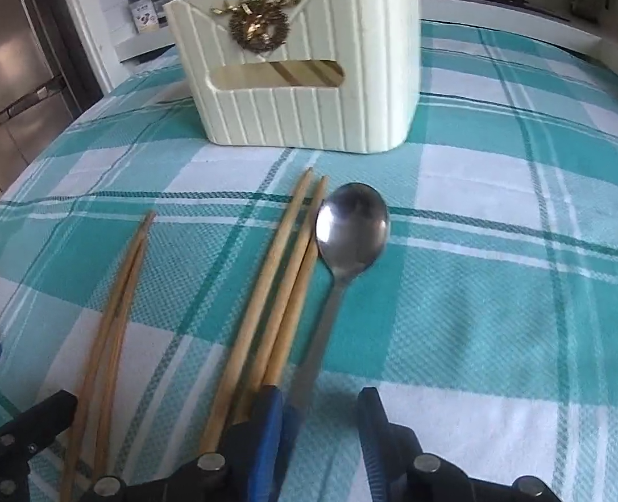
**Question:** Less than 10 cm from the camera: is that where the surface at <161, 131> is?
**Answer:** No

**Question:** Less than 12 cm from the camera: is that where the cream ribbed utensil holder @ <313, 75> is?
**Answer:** No

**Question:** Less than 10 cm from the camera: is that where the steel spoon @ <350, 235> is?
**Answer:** No

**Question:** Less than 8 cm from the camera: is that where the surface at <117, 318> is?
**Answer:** No

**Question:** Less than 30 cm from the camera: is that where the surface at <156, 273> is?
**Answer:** Yes

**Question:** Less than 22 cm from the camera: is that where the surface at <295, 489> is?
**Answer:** Yes

